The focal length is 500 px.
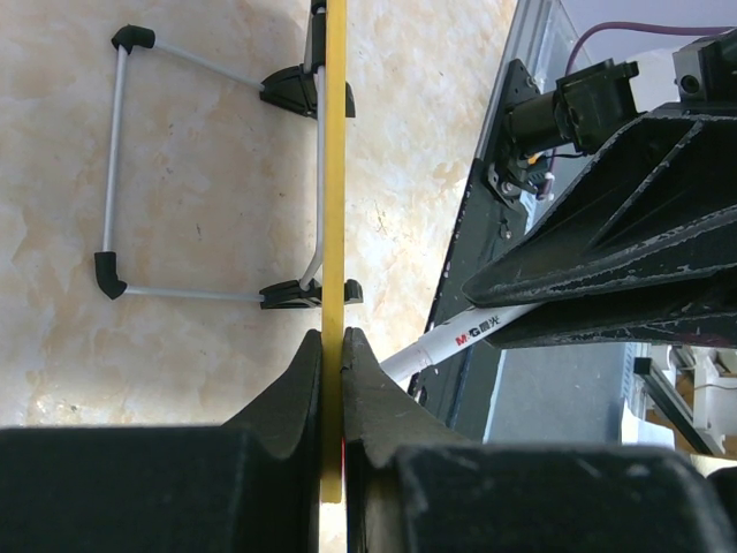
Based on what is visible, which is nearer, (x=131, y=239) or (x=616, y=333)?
(x=616, y=333)

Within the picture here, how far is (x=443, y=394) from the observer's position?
1.538ft

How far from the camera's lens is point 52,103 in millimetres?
248

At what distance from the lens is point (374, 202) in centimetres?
42.8

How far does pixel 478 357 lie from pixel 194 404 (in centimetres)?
31.0

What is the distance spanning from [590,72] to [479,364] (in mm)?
312

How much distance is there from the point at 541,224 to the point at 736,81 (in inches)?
2.55

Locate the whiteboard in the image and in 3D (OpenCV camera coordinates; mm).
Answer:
(334, 173), at (-10, -28, 137)

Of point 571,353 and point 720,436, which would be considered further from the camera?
point 720,436

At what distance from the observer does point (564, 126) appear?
54.5 centimetres

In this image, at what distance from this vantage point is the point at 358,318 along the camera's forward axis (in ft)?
1.313

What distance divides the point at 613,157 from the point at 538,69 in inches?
24.01

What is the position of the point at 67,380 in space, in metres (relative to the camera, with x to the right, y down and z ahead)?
(-0.153, 0.053, 0.241)

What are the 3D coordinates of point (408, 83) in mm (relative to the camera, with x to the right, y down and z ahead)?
(37, -184, 478)

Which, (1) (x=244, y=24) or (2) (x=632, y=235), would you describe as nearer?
(2) (x=632, y=235)

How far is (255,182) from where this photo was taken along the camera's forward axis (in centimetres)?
33.8

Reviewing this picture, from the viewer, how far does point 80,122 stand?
0.843 feet

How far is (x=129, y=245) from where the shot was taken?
0.271 meters
